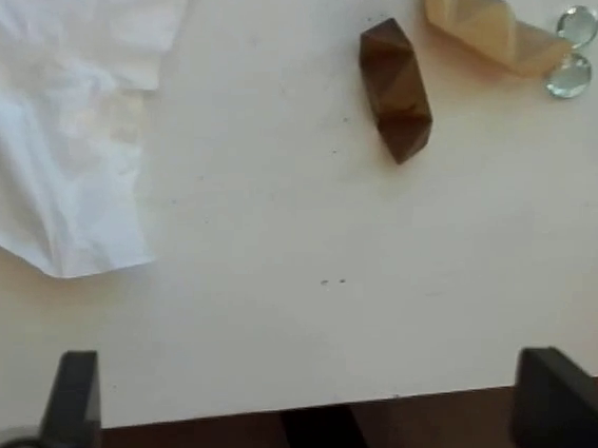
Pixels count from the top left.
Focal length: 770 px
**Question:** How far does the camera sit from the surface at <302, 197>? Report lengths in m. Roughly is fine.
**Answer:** 0.40 metres.

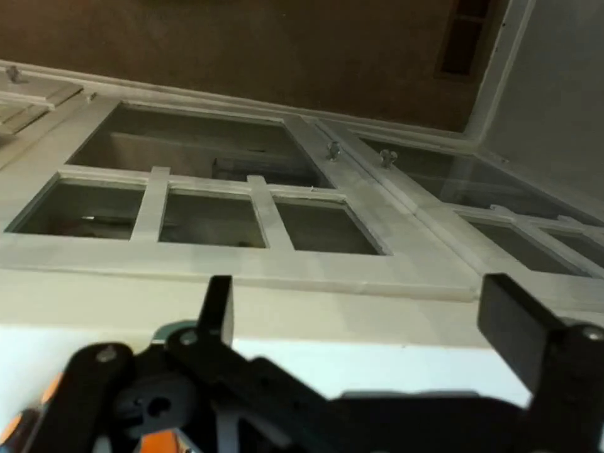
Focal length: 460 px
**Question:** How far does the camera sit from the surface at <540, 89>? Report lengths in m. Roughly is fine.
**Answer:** 1.19 metres.

